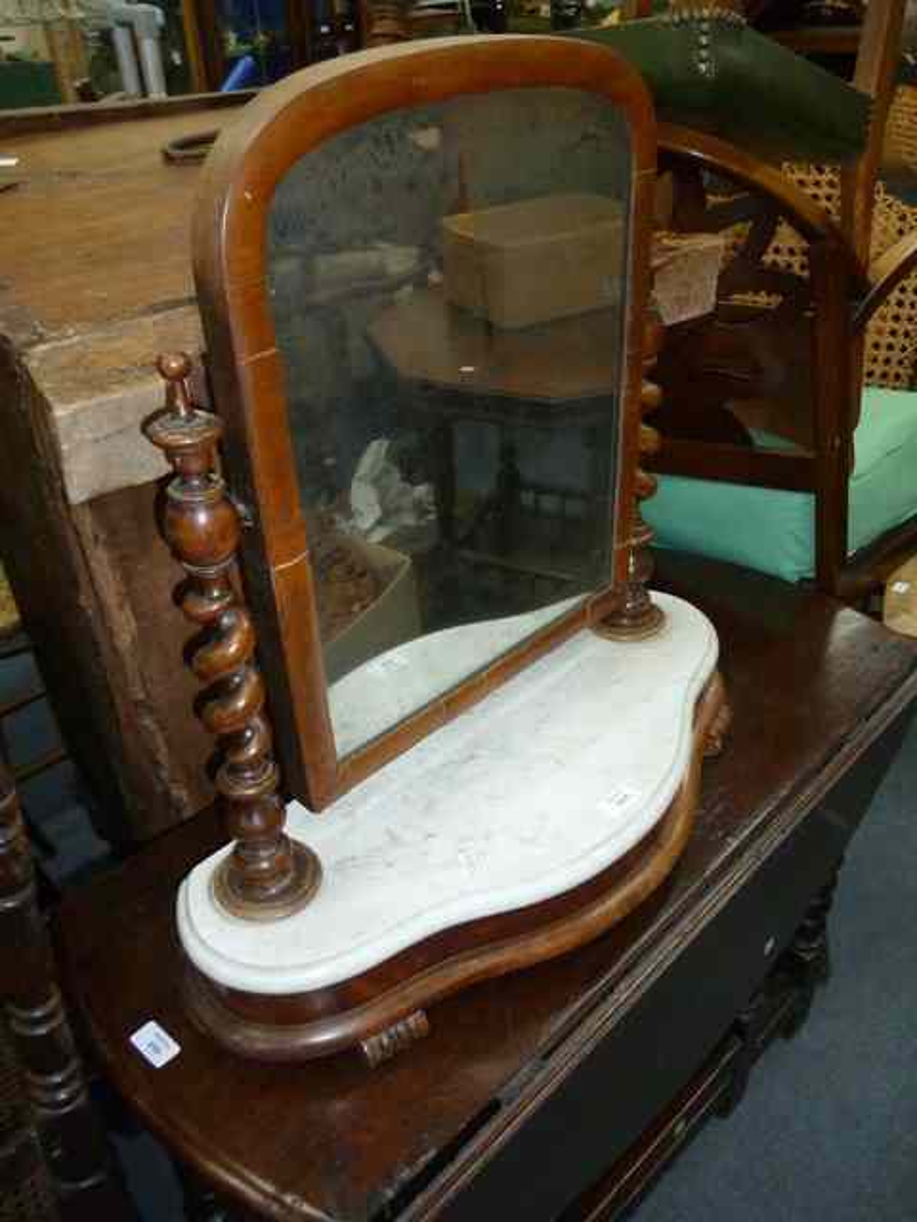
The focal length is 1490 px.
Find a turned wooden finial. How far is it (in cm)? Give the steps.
Pixel: (228, 663)
Edges: (170, 354), (274, 919)
Apparent size = sqrt((274 - 170)^2 + (919 - 354)^2) = 574 px
Physical size ≈ 42.3 cm
Distance = focal length * physical size / apparent size = 1490 * 42.3 / 574 = 109.8 cm
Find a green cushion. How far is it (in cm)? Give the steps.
Pixel: (740, 84)
Edges: (564, 31), (866, 138)
Apparent size = sqrt((866 - 564)^2 + (138 - 31)^2) = 320 px
Physical size ≈ 32.5 cm
Distance = focal length * physical size / apparent size = 1490 * 32.5 / 320 = 151.3 cm
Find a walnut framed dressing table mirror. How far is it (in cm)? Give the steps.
Pixel: (423, 541)
Edges: (400, 1045), (446, 44)
Apparent size = sqrt((446 - 400)^2 + (1045 - 44)^2) = 1002 px
Physical size ≈ 79.4 cm
Distance = focal length * physical size / apparent size = 1490 * 79.4 / 1002 = 118.1 cm
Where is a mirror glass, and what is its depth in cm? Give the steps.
Pixel: (453, 382)
Edges: (407, 715), (482, 96)
Apparent size = sqrt((482 - 407)^2 + (715 - 96)^2) = 624 px
Physical size ≈ 49.6 cm
Distance = focal length * physical size / apparent size = 1490 * 49.6 / 624 = 118.4 cm
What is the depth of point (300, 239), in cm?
100.0
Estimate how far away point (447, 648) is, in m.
1.29
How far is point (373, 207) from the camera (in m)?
1.04
